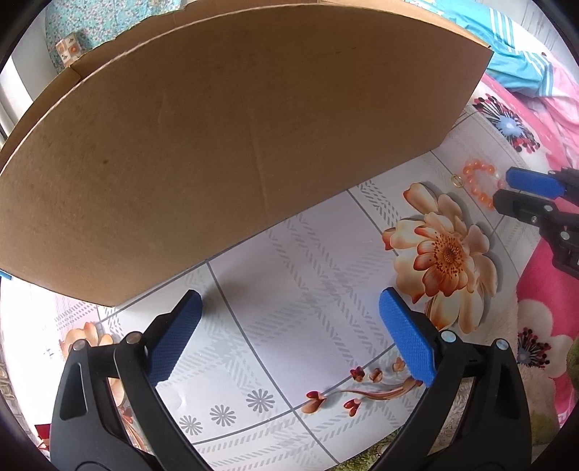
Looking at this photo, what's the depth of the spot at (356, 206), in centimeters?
13.8 cm
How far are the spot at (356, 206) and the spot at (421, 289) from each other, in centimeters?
6.7 cm
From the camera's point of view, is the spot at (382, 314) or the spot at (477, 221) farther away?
The spot at (477, 221)
